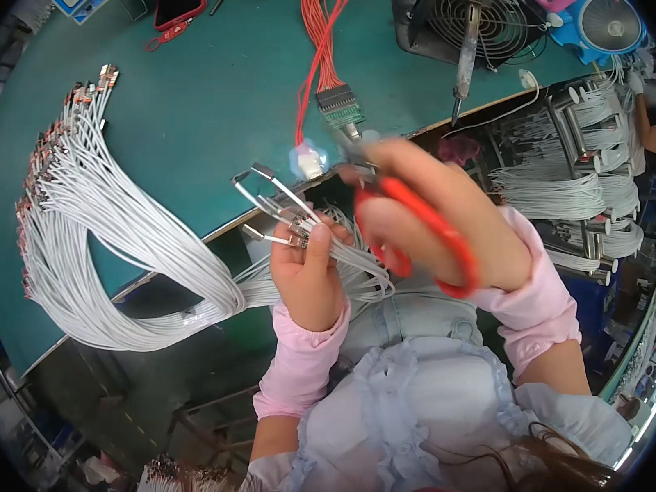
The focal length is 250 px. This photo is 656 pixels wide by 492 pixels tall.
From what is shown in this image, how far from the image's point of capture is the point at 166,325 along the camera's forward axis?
0.310m

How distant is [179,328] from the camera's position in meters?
0.321

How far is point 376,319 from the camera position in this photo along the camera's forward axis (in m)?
0.361

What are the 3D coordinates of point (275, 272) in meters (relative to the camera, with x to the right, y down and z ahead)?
(-0.048, 0.024, 0.226)

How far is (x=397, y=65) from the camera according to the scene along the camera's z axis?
0.672 feet

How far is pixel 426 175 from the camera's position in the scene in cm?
11.5

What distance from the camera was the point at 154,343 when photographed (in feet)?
0.960

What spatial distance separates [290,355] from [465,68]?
12.55 inches

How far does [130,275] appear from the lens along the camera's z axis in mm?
224

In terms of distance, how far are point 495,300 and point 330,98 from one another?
0.219 metres

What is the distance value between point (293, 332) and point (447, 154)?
0.969m

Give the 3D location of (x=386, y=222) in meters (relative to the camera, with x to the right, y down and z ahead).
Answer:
(0.028, -0.011, 0.117)

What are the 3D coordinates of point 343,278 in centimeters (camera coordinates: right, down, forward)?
(2.4, 5.1, 39.8)

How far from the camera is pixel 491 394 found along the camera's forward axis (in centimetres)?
17.3

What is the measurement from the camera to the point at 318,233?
212 millimetres
